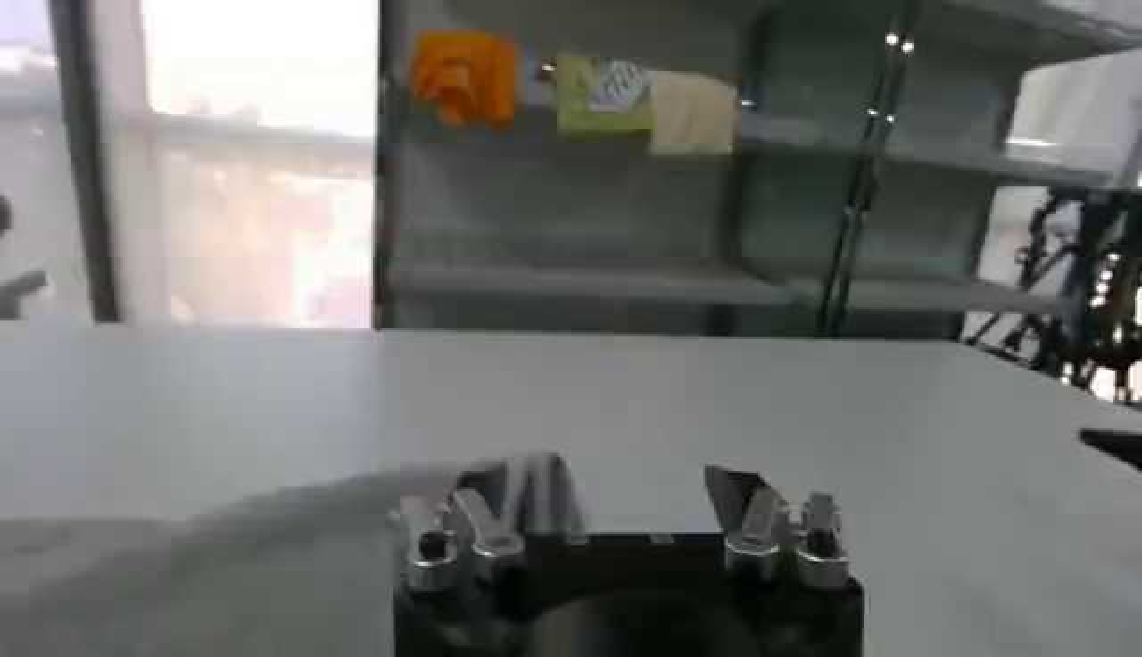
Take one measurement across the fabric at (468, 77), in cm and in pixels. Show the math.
Actual span ≈ 18.3 cm
Edge pixels: (413, 77), (516, 77)
Apparent span = 516 − 413 = 103 px
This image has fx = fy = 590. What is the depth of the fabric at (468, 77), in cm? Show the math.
Depth = focal length × actual span / apparent span = 590 × 18.3 / 103 = 104.8 cm
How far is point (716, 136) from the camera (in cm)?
121.6
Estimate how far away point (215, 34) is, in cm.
144.0
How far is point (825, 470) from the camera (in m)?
0.44
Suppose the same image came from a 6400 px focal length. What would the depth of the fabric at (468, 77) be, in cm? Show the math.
Depth = focal length × actual span / apparent span = 6400 × 18.3 / 103 = 1137.1 cm
